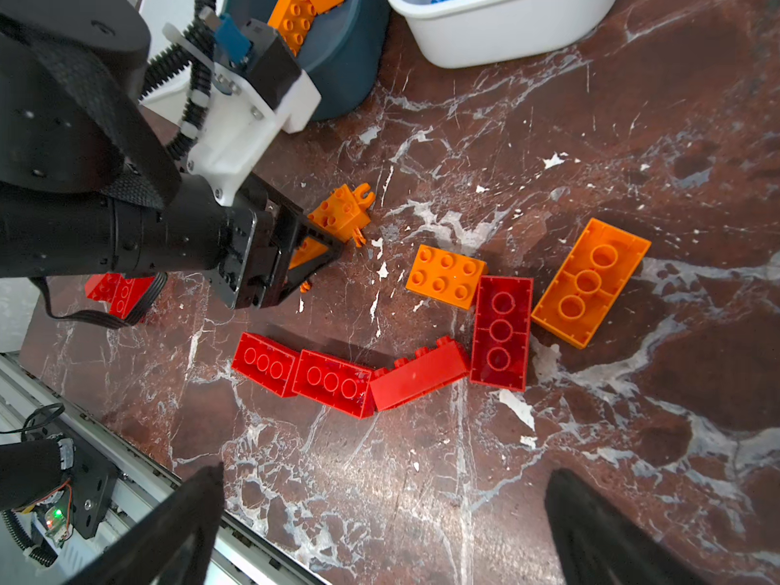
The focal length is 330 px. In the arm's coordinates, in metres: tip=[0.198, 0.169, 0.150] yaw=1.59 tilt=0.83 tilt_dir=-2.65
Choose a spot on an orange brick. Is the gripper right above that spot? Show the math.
Orange brick: pixel (608, 252)
Spot straight below the gripper: (471, 426)
Gap right in the image ≈ 0.088 m
Gap up in the image ≈ 0.092 m
Image right, in the arm's axes = (cos(yaw), sin(yaw)) = (cos(1.59), sin(1.59)) = (-0.019, 1.000)
Image up, in the arm's axes = (-sin(yaw), cos(yaw)) = (-1.000, -0.019)
Move = gap right * image right + gap up * image up = 0.088 * (-0.019, 1.000) + 0.092 * (-1.000, -0.019) = (-0.094, 0.086) m
New position = tip + move = (0.198, 0.169) + (-0.094, 0.086) = (0.104, 0.255) m
Distance to move = sqrt((-0.094)^2 + 0.086^2) = 0.127 m
Lined up (within 0.02 m)? 0.127 >= 0.02, so no
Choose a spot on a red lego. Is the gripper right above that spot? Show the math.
Red lego: pixel (504, 295)
Spot straight below the gripper: (471, 426)
Gap right in the image ≈ 0.030 m
Gap up in the image ≈ 0.075 m
Image right, in the arm's axes = (cos(yaw), sin(yaw)) = (cos(1.59), sin(1.59)) = (-0.019, 1.000)
Image up, in the arm's axes = (-sin(yaw), cos(yaw)) = (-1.000, -0.019)
Move = gap right * image right + gap up * image up = 0.030 * (-0.019, 1.000) + 0.075 * (-1.000, -0.019) = (-0.076, 0.029) m
New position = tip + move = (0.198, 0.169) + (-0.076, 0.029) = (0.122, 0.198) m
Distance to move = sqrt((-0.076)^2 + 0.029^2) = 0.081 m
Lined up (within 0.02 m)? 0.081 >= 0.02, so no
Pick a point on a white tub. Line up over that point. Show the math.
White tub: pixel (468, 33)
Spot straight below the gripper: (471, 426)
Gap right in the image ≈ 0.026 m
Gap up in the image ≈ 0.248 m
Image right, in the arm's axes = (cos(yaw), sin(yaw)) = (cos(1.59), sin(1.59)) = (-0.019, 1.000)
Image up, in the arm's axes = (-sin(yaw), cos(yaw)) = (-1.000, -0.019)
Move = gap right * image right + gap up * image up = 0.026 * (-0.019, 1.000) + 0.248 * (-1.000, -0.019) = (-0.248, 0.021) m
New position = tip + move = (0.198, 0.169) + (-0.248, 0.021) = (-0.050, 0.190) m
Distance to move = sqrt((-0.248)^2 + 0.021^2) = 0.249 m
Lined up already (within 0.02 m)? 0.249 >= 0.02, so no
